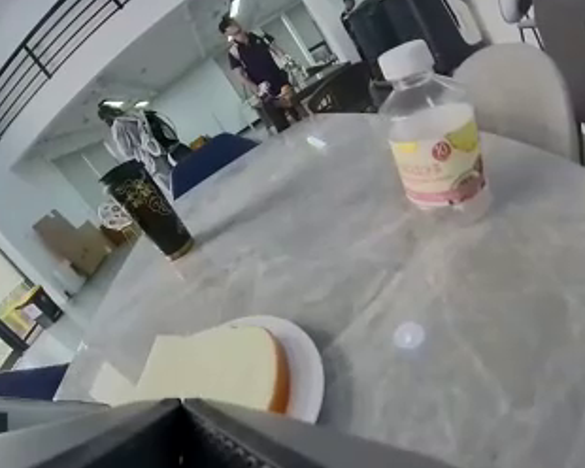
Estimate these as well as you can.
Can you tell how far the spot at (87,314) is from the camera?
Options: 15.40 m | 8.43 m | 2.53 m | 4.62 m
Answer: 2.53 m
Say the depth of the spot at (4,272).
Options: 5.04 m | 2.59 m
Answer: 2.59 m
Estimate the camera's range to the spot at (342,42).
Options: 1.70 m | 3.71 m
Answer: 3.71 m
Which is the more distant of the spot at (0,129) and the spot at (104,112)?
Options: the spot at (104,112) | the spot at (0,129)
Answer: the spot at (0,129)
